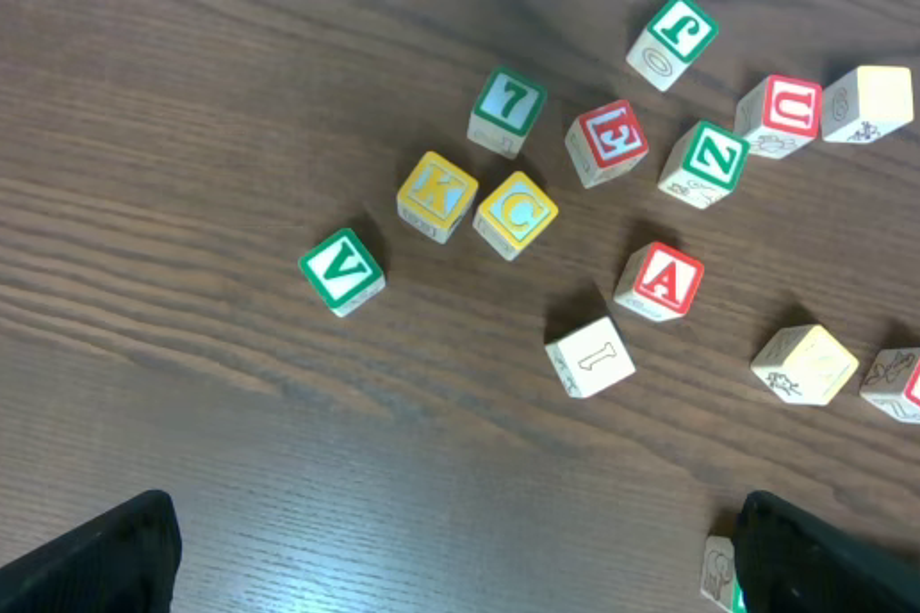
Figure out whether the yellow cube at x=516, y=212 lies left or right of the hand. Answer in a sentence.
Relative to the end effector, the yellow cube at x=516, y=212 falls on the right.

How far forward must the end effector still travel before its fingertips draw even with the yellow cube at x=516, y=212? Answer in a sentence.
In the gripper's forward direction, the gap from the tips to the yellow cube at x=516, y=212 measures 20.7 cm.

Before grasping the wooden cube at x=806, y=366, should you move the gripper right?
yes

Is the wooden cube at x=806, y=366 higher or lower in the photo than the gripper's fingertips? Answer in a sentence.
The wooden cube at x=806, y=366 is higher in the photo.

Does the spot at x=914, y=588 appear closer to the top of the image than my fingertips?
No.

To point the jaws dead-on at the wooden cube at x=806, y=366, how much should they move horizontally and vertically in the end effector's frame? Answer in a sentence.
To center the wooden cube at x=806, y=366 on the tool axis, the gripper moves 17.6 cm right and 7.3 cm down.

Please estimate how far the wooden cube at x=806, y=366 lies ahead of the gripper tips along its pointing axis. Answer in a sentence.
Only counting the approach direction, the wooden cube at x=806, y=366 is forward of the fingertip plane by 17.6 cm.

